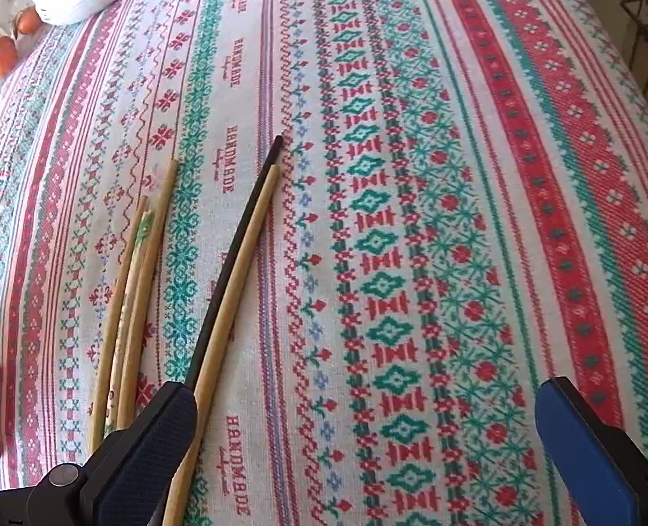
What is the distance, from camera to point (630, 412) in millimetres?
112

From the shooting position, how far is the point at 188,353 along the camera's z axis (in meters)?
0.182

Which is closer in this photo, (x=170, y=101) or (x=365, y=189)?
(x=365, y=189)

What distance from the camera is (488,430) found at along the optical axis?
5.17 inches

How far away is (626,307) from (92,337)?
0.246 m

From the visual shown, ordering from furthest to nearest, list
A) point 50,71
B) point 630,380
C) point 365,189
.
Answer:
point 50,71 → point 365,189 → point 630,380

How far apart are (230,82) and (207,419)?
182 mm

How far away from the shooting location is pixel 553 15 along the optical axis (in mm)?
178

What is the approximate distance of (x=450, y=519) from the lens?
124mm

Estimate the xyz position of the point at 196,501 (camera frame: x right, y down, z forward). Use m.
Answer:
(-0.057, 0.101, 0.157)

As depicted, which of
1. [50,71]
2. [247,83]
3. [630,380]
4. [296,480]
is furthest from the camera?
[50,71]

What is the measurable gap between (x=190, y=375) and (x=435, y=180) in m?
0.133

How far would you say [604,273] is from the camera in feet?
0.431

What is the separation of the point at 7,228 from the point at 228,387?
0.245m

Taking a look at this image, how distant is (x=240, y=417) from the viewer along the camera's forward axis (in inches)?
6.46

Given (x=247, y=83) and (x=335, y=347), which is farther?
(x=247, y=83)

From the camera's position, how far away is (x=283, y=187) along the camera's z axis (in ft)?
0.637

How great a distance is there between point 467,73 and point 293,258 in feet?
0.393

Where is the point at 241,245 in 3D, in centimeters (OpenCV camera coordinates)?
(-3.7, -0.8, 18.7)

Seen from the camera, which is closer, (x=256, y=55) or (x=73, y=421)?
(x=73, y=421)

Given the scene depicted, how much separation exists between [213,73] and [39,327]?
0.626 feet

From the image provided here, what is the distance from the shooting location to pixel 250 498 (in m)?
0.151

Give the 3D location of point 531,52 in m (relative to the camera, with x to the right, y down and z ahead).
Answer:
(0.100, -0.104, 0.175)
